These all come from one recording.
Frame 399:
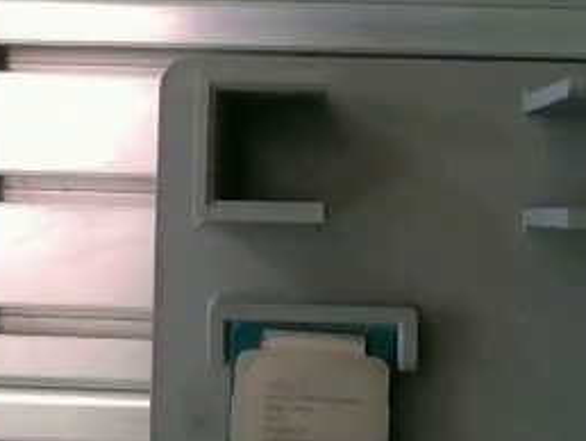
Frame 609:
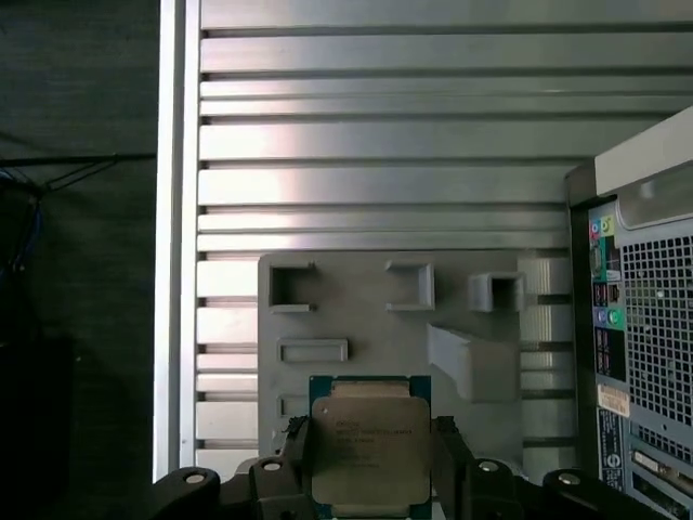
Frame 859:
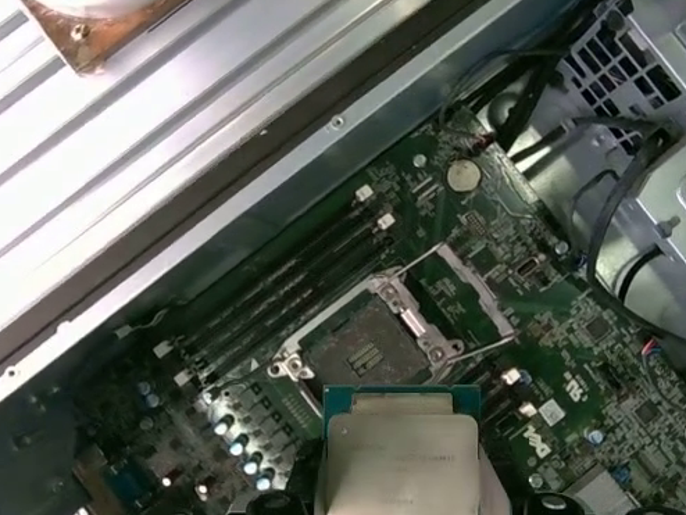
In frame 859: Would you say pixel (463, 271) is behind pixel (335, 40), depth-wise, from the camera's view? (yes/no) No.
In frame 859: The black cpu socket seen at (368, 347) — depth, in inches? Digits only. 13.0
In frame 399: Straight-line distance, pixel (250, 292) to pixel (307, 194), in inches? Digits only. 1.3
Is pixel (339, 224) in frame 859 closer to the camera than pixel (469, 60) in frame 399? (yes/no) No.
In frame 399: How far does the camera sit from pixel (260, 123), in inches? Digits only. 10.4
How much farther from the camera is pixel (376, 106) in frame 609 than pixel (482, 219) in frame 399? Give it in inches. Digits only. 4.3
